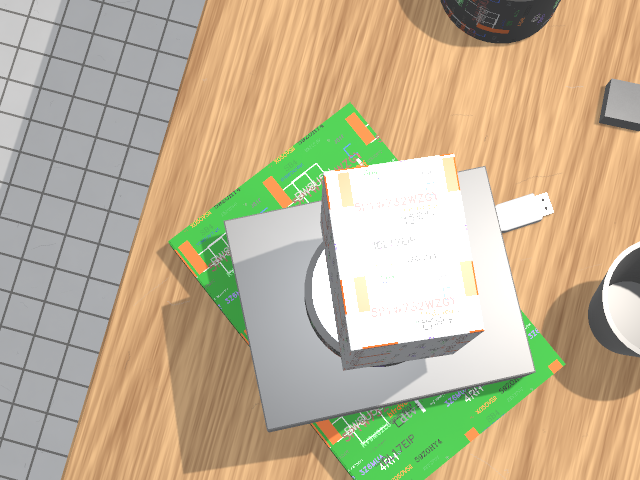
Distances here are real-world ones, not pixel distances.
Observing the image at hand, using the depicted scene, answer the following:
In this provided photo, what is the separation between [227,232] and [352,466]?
0.162m

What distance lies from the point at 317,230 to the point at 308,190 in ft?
0.172

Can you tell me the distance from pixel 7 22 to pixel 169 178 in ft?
3.047

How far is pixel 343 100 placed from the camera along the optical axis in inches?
33.49

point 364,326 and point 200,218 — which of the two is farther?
point 200,218

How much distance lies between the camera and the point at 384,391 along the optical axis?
0.753 meters

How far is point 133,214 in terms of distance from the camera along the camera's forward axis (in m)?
1.639

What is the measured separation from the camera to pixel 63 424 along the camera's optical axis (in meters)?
1.592

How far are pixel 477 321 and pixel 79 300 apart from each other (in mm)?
1092

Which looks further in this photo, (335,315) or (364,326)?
(335,315)

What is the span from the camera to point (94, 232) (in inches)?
64.33

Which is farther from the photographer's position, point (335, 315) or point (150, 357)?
point (150, 357)

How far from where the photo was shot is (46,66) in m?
1.671

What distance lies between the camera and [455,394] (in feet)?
2.604

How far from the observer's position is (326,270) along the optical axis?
730 mm

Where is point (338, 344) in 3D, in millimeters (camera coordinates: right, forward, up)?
(10, 724, -59)

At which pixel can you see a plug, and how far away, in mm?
(523,211), 829 mm

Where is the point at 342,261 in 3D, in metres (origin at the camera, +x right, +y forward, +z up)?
(0.010, 0.599, -0.010)
